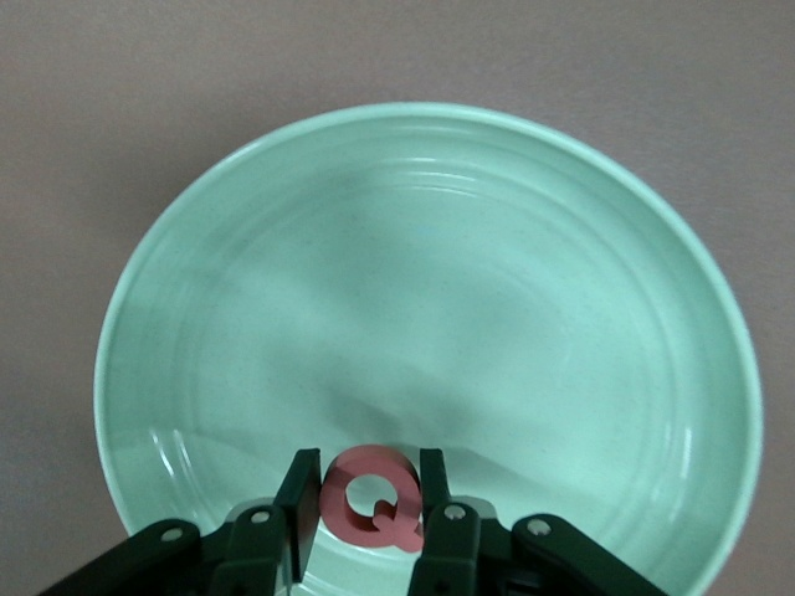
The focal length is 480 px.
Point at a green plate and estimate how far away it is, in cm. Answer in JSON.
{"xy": [186, 311], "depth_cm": 15.6}
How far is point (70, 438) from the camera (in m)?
0.184
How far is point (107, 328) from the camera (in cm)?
14.2
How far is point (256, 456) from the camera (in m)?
0.172
